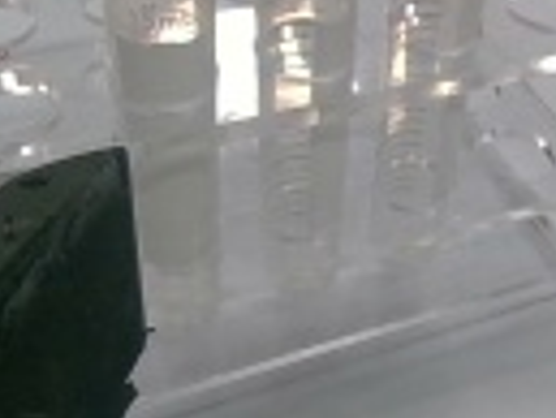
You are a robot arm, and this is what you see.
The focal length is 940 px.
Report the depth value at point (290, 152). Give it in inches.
Around 6.4 in.
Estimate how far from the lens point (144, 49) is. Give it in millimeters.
Around 141 mm.
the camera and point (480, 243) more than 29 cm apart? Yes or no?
No.
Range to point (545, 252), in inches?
Around 8.5 in.
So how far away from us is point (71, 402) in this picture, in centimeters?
Around 8.2 cm.
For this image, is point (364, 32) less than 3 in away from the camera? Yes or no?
No.
